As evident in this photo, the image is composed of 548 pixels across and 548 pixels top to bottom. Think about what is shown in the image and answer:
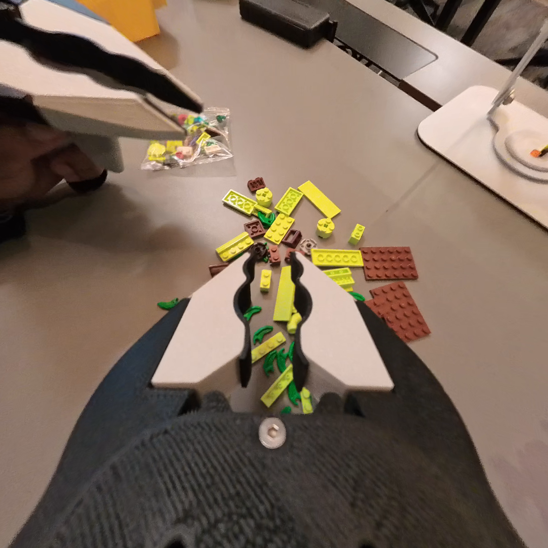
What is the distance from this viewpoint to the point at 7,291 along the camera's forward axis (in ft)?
0.605

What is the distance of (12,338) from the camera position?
0.172 m

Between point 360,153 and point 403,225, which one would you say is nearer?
point 403,225

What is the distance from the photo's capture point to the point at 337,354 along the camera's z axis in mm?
72

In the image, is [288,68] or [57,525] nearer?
[57,525]

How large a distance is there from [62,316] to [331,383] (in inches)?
8.45

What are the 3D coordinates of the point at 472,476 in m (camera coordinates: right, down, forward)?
(0.041, 0.041, 0.047)

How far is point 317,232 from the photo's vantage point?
21.7 centimetres

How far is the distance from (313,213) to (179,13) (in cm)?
40.8

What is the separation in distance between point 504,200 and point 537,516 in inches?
10.57

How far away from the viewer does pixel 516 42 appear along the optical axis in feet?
5.564

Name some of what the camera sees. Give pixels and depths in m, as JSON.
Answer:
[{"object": "yellow bin", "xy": [130, 17], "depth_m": 0.292}, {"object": "small lime brick", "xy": [265, 280], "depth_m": 0.191}]

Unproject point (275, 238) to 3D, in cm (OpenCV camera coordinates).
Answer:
(0.1, -3.2, 21.1)

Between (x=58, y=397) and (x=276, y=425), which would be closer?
(x=276, y=425)

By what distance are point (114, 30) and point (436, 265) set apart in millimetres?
287

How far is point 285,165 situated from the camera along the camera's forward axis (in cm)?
25.1

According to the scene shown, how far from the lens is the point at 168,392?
6.2cm

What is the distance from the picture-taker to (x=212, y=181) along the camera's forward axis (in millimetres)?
238
